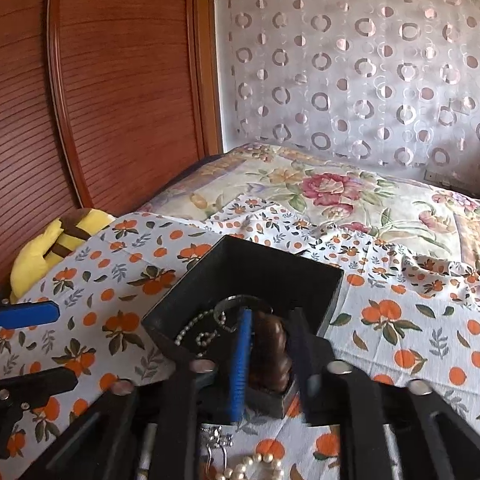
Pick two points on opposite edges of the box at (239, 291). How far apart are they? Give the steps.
True size ~ 16.4 cm
Opposite edges: (153, 307), (343, 272)
Size in pixels = sqrt((343 - 153)**2 + (307 - 272)**2) = 193 px
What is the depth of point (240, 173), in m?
1.124
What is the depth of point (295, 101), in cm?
179.9
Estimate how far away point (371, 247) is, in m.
0.752
